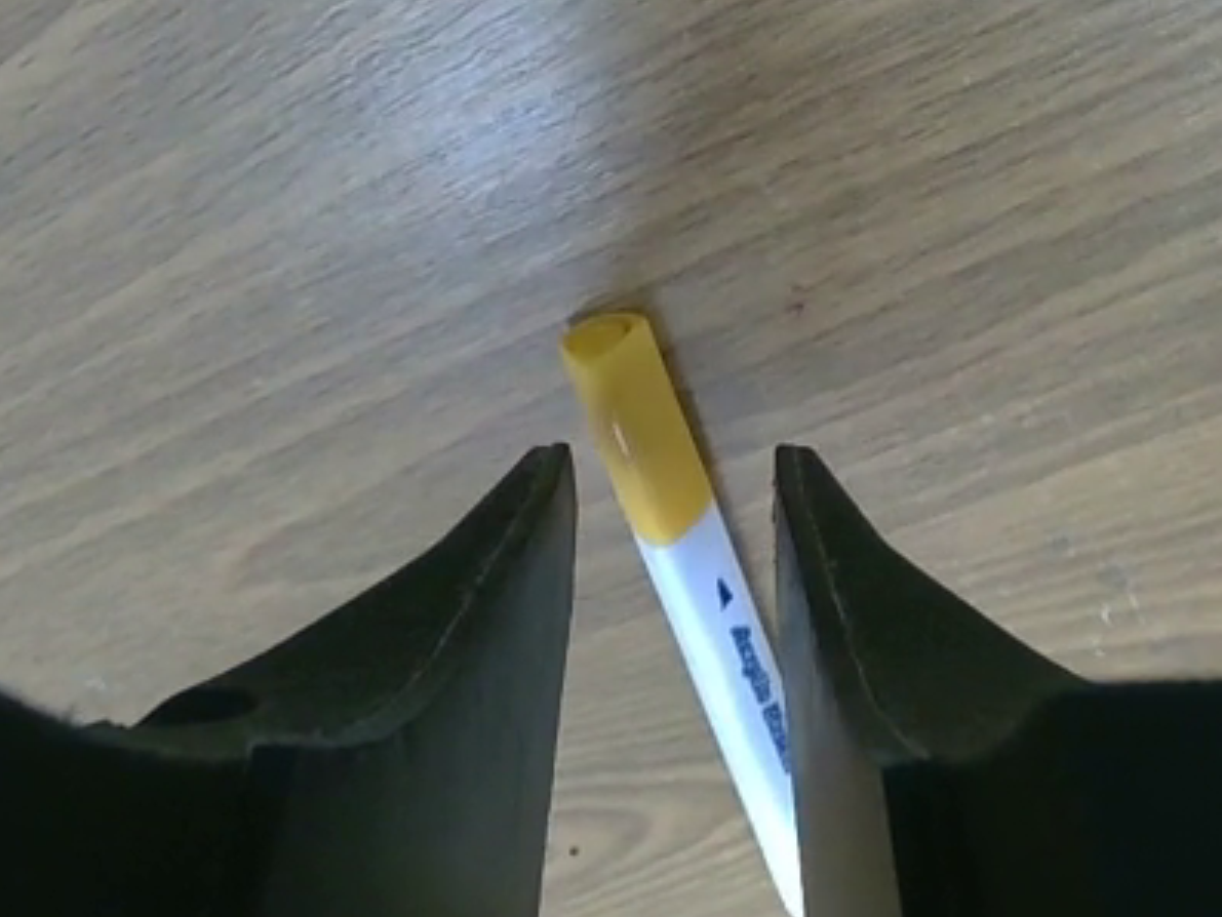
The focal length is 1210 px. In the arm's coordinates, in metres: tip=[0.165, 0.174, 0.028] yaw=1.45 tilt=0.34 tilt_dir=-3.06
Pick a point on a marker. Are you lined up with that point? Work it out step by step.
Marker: at (611, 352)
Going straight down, the gripper lands at: (682, 394)
Gap right in the picture ≈ -0.009 m
Gap up in the picture ≈ 0.008 m
Picture right, in the arm's axes = (cos(yaw), sin(yaw)) = (cos(1.45), sin(1.45)) = (0.121, 0.993)
Picture up, in the arm's axes = (-sin(yaw), cos(yaw)) = (-0.993, 0.121)
Move = gap right × picture right + gap up × picture up = -0.009 × (0.121, 0.993) + 0.008 × (-0.993, 0.121) = (-0.009, -0.008) m
New position = tip + move = (0.165, 0.174) + (-0.009, -0.008) = (0.156, 0.166) m
Distance to move = √((-0.009)² + (-0.008)²) = 0.012 m
Lined up (within 0.02 m)? 0.012 < 0.02, so yes
